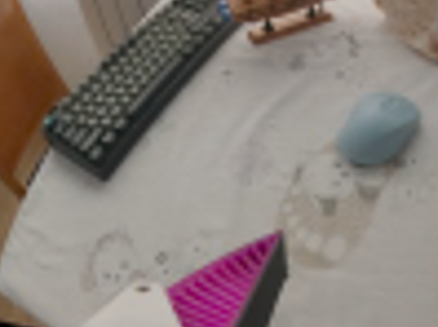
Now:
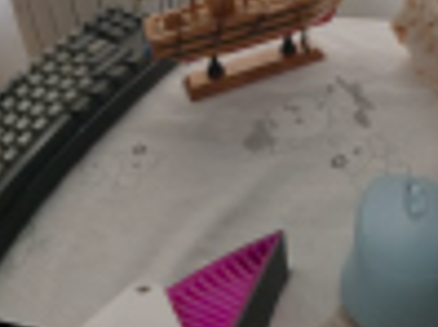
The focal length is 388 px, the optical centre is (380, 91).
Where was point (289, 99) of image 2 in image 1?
[312, 43]
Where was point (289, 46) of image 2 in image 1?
[312, 12]
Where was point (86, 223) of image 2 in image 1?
[198, 111]
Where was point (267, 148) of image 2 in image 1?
[301, 68]
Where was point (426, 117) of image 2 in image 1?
[390, 53]
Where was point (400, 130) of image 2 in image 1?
[374, 59]
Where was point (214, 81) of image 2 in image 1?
[268, 34]
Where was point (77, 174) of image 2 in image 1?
[187, 88]
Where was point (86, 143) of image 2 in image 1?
[192, 71]
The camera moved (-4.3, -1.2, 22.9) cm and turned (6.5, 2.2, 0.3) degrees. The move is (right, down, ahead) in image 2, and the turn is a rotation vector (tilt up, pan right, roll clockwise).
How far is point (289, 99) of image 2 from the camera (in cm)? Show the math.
In image 1: (312, 43)
Lens distortion: small
With the camera's turn undone = (312, 43) rotated by (-6.5, -2.2, -0.3) degrees = (297, 87)
Parallax in y = 87 − 99 = -12 px
Pixels from centre = 87 − 91 = -4 px
Depth = (focal length × move down − pixels from centre × move ahead) / parallax = (388 × (-1.2) − (-4) × 22.9) / (-12) = (-465.6 − (-91.6)) / (-12) = -374 / (-12) = 31.2 cm
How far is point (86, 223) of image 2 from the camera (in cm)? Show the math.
In image 1: (198, 111)
Lens distortion: too large to triangulate
Estimated depth ≈ 18.2 cm
